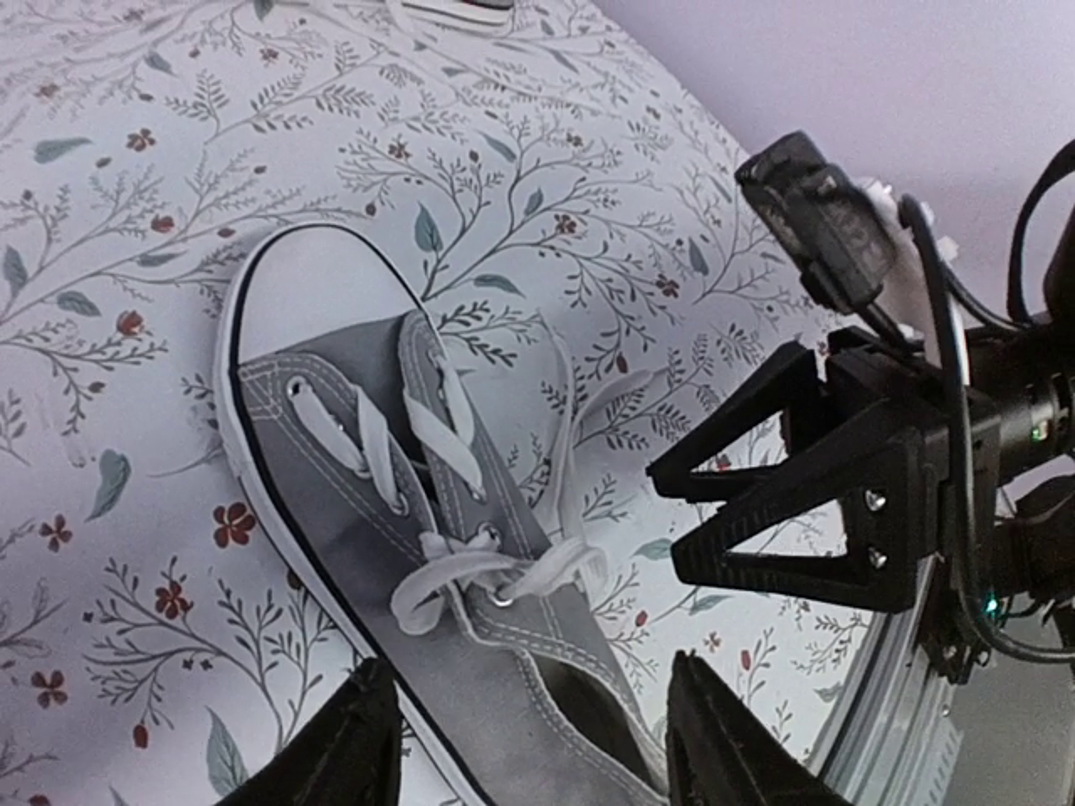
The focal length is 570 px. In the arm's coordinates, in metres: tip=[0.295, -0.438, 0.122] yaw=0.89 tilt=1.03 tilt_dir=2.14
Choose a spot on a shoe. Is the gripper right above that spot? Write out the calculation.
Shoe: pixel (420, 504)
Spot straight below the gripper: (408, 680)
Offset right in the image: about -0.005 m, after correcting for the viewing angle (in raw pixels, the point is right of the landing spot)
Offset up in the image: about 0.051 m
Image right, in the arm's axes = (cos(yaw), sin(yaw)) = (cos(0.89), sin(0.89)) = (0.629, 0.777)
Image up, in the arm's axes = (-sin(yaw), cos(yaw)) = (-0.777, 0.629)
Move = offset right * image right + offset up * image up = -0.005 * (0.629, 0.777) + 0.051 * (-0.777, 0.629) = (-0.043, 0.028) m
Target = tip + move = (0.295, -0.438) + (-0.043, 0.028) = (0.252, -0.410) m
Distance to move = sqrt((-0.043)^2 + 0.028^2) = 0.051 m
Lined up (within 0.02 m)? 0.051 >= 0.02, so no
